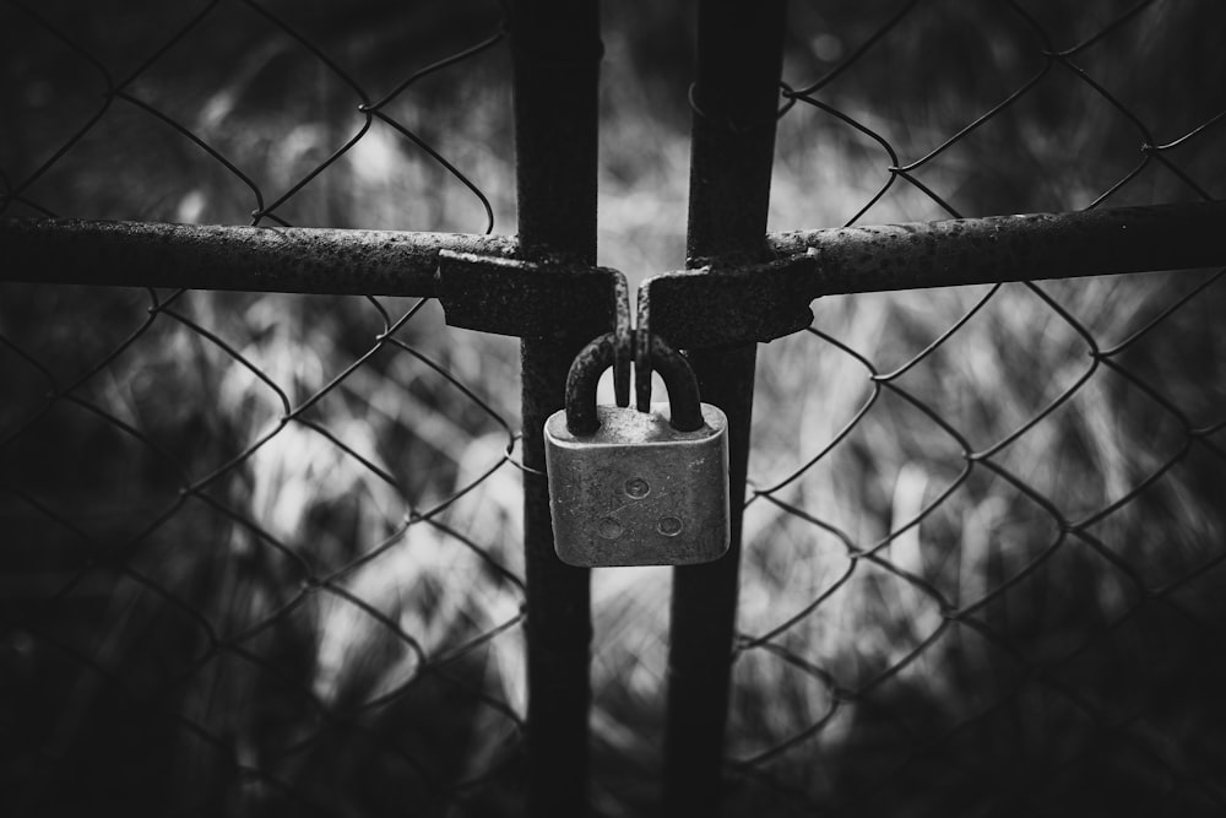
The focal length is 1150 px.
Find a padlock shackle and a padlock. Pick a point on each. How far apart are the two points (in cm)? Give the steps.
Padlock shackle: at (658, 362), depth ≈ 36.9 cm
Padlock: at (638, 471), depth ≈ 38.1 cm
Difference across the image ≈ 3.6 cm
Depth difference = 38.1 - 36.9 = 1.2 cm
Distance = √(difference across the image² + depth difference²) = √(3.6² + 1.2²) = 3.8 cm
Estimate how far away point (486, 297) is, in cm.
40.3
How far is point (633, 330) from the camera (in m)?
0.370
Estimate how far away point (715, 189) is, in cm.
40.3
